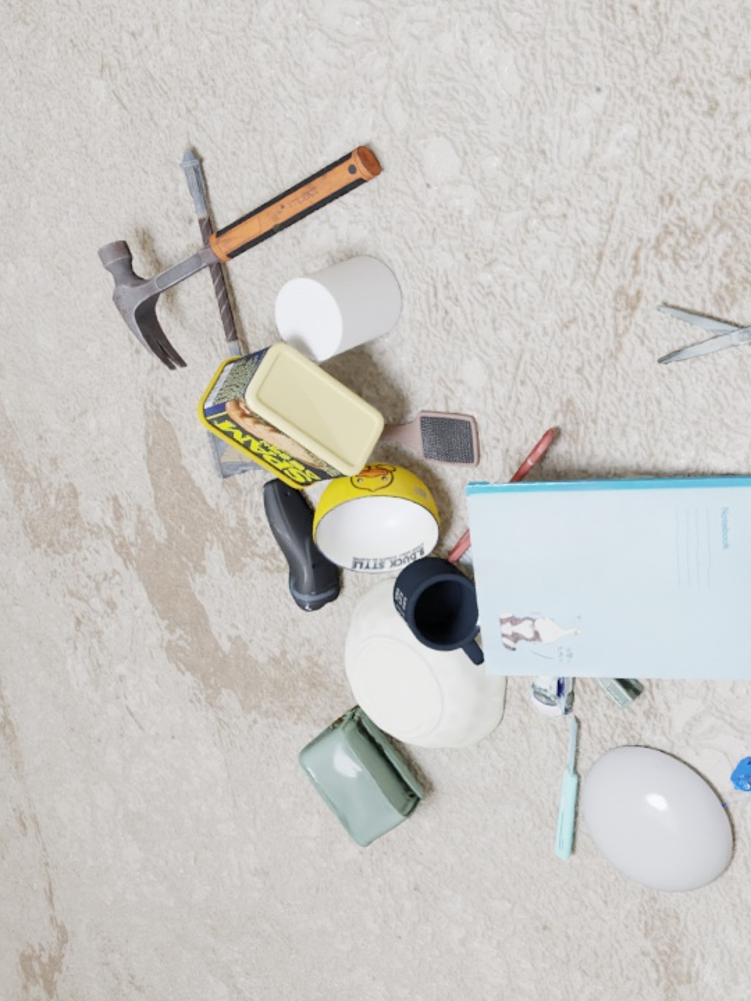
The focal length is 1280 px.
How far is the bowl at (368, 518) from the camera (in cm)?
119.4
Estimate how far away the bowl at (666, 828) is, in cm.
116.7
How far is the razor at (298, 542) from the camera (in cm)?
130.2
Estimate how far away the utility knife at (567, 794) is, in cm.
122.8
